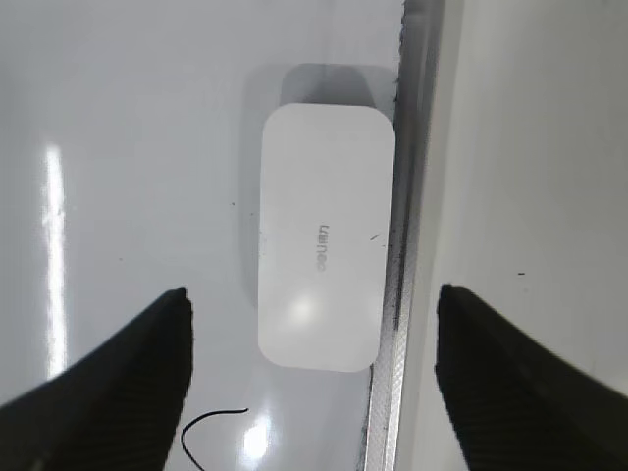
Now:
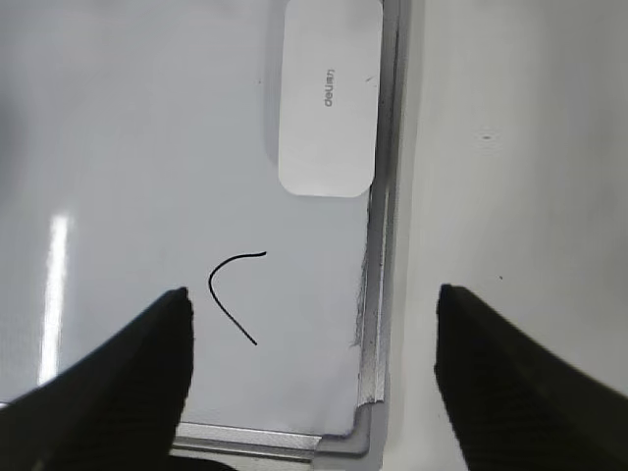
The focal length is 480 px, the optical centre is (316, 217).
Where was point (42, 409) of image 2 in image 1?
on the gripper
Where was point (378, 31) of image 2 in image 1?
[388, 176]
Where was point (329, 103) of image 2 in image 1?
[322, 267]
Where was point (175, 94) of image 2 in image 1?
[127, 218]
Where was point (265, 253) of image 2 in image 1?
[247, 410]
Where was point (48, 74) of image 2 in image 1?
out of view
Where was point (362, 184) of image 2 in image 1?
[365, 361]
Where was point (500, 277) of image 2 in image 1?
hidden
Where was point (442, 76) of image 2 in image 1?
[470, 202]
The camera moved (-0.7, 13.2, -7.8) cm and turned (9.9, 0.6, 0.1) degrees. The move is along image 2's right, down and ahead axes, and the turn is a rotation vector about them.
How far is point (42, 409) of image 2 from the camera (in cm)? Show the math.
Match in image 1: it moves with the camera, so can't triangulate
Estimated depth ≈ 7.1 cm
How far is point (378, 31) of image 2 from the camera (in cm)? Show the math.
Match in image 1: (388, 176)
Lens distortion: small
Without the rotation = (388, 176) rotated by (-9.9, -0.6, -0.1) degrees = (383, 259)
Disparity in y = 259 - 31 = 228 px
Pixels from centre = 259 - 217 = 42 px
Depth = (focal length × move down - pixels from centre × move ahead) / disparity = (480 × 13.2 - 42 × (-7.8)) / 228 = (6336 - (-327.6)) / 228 = 6663.6 / 228 = 29.2 cm
